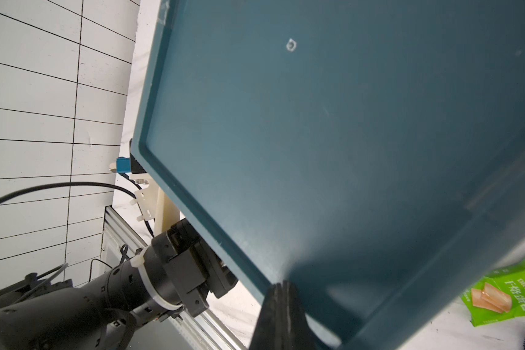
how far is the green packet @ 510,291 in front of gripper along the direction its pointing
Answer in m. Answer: 0.078 meters
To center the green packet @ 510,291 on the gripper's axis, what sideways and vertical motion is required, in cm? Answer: 23.0 centimeters right and 10.1 centimeters down
